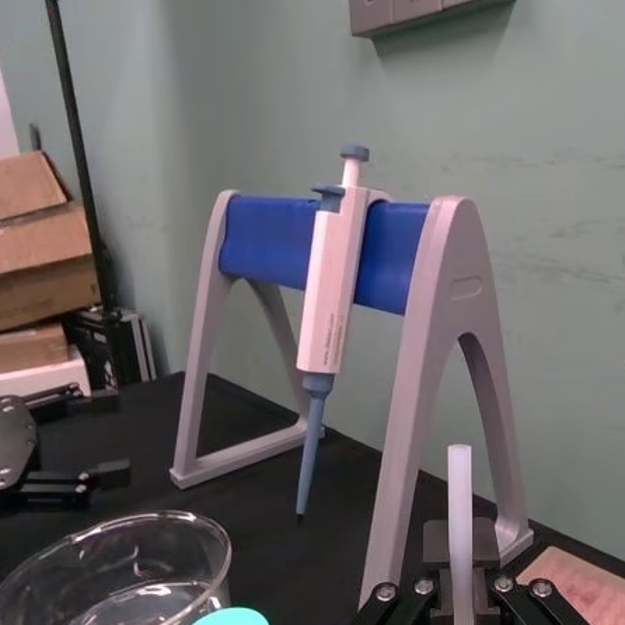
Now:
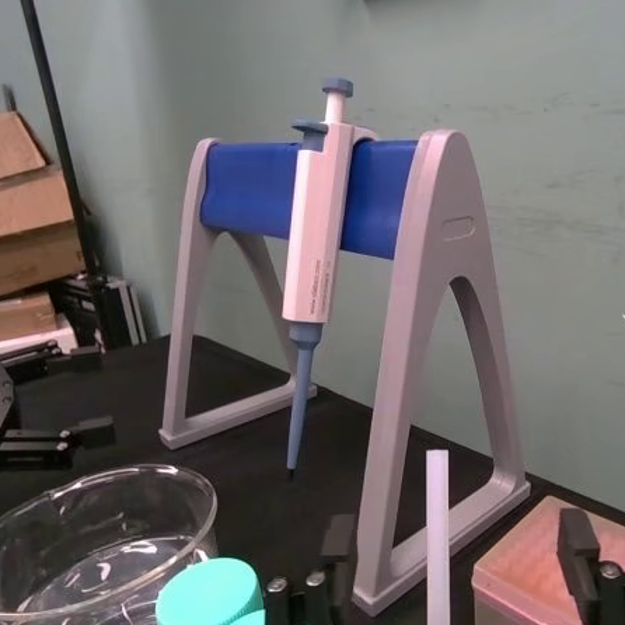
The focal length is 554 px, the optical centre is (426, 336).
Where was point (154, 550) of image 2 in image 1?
[168, 592]
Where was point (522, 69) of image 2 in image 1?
[528, 124]
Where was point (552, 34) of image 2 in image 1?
[558, 93]
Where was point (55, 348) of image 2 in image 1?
[76, 390]
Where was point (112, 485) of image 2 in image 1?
[131, 529]
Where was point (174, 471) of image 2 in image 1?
[192, 518]
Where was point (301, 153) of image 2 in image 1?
[319, 214]
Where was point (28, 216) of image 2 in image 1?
[47, 250]
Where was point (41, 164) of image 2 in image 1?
[62, 200]
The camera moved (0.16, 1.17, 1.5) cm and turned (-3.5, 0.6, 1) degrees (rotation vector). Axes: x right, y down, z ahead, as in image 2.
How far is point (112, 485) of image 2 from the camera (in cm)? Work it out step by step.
Match in image 1: (131, 529)
Lens distortion: small
Without the rotation = (131, 529) rotated by (3.5, -0.6, -1) degrees = (132, 498)
Parallax in x = 132 - 112 = 20 px
Pixels from centre = 132 - 426 = -294 px
Depth = (focal length * move right - pixels from centre * move ahead) / parallax = (554 * 0.16 - (-294) * 1.5) / 20 = (88.64 - (-441)) / 20 = 529.64 / 20 = 26.5 cm
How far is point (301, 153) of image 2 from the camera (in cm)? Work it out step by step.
Match in image 1: (319, 214)
Lens distortion: small
Without the rotation = (319, 214) rotated by (3.5, -0.6, -1) degrees = (309, 180)
Parallax in y = 180 - 153 = 27 px
Pixels from centre = 180 - 336 = -156 px
Depth = (focal length * move down - pixels from centre * move ahead) / parallax = (554 * 1.17 - (-156) * 1.5) / 27 = (648.18 - (-234)) / 27 = 882.18 / 27 = 32.7 cm
